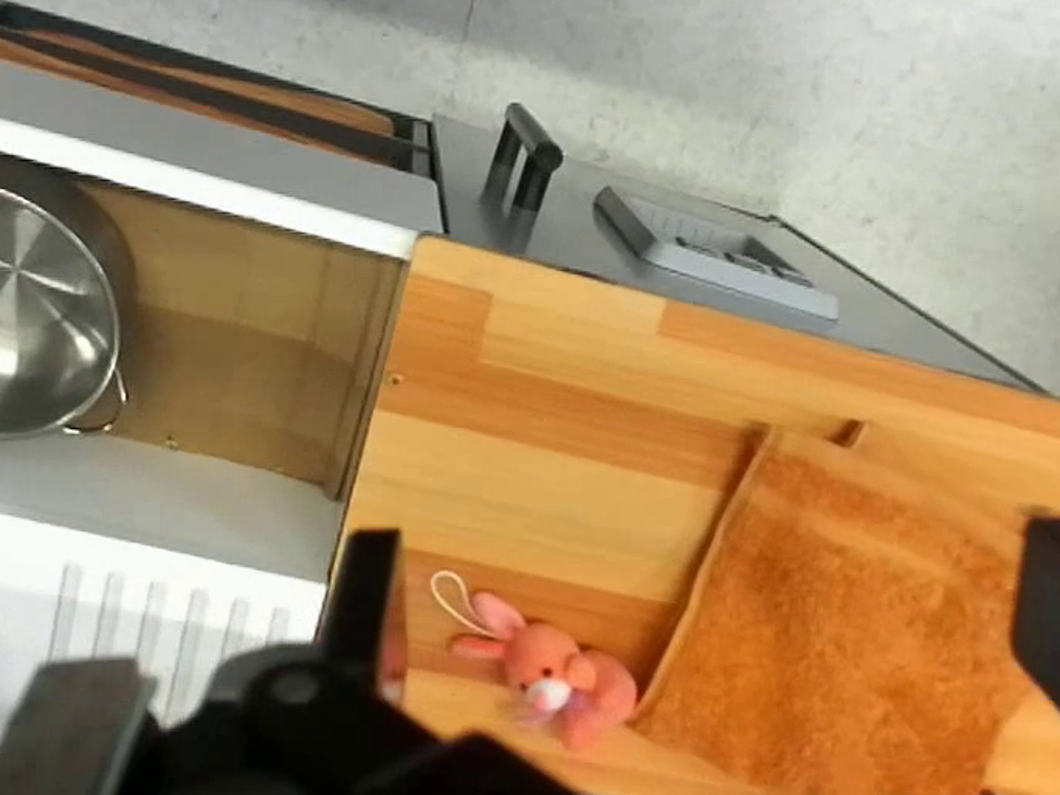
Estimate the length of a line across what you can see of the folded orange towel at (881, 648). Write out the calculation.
Real size ≈ 16.7 cm
Edges: (694, 570), (1020, 707)
Size in the image = √((1020 - 694)² + (707 - 570)²) = 354 px
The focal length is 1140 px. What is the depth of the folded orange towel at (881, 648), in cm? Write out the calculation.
Distance from the camera = focal length × real size / size in the image = 1140 × 16.7 / 354 = 53.8 cm
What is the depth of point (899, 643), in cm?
50.2
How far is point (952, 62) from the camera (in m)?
1.025
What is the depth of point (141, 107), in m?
0.555
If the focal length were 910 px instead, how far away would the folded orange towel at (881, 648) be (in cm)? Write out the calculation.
Distance from the camera = focal length × real size / size in the image = 910 × 16.7 / 354 = 42.9 cm
